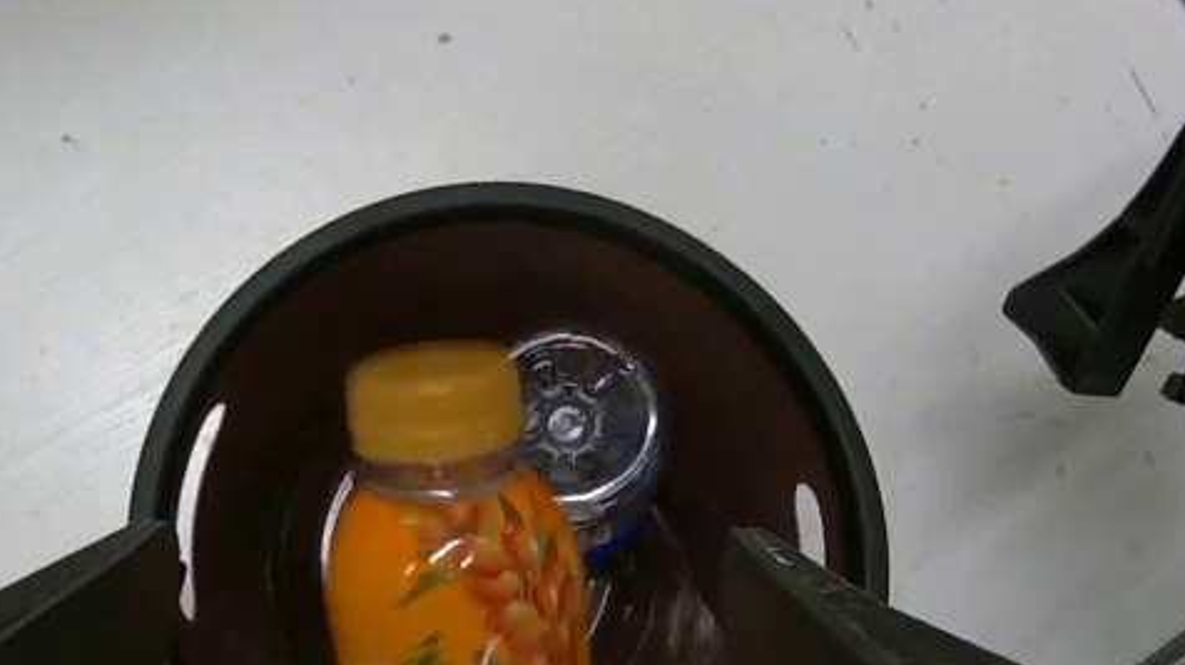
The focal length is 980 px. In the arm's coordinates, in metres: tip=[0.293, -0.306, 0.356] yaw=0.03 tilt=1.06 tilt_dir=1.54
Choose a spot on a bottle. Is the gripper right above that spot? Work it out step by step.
Bottle: at (456, 581)
Going straight down, the gripper lands at: (421, 571)
Offset right in the picture ≈ 0.009 m
Offset up in the picture ≈ -0.002 m
Picture right, in the arm's axes = (cos(yaw), sin(yaw)) = (cos(0.03), sin(0.03)) = (1.000, 0.030)
Picture up, in the arm's axes = (-sin(yaw), cos(yaw)) = (-0.030, 1.000)
Move = offset right * picture right + offset up * picture up = 0.009 * (1.000, 0.030) + (-0.002) * (-0.030, 1.000) = (0.009, -0.002) m
Target = tip + move = (0.293, -0.306) + (0.009, -0.002) = (0.302, -0.308) m
Length of the move = sqrt(0.009^2 + (-0.002)^2) = 0.009 m
Lined up (within 0.02 m)? 0.009 < 0.02, so yes
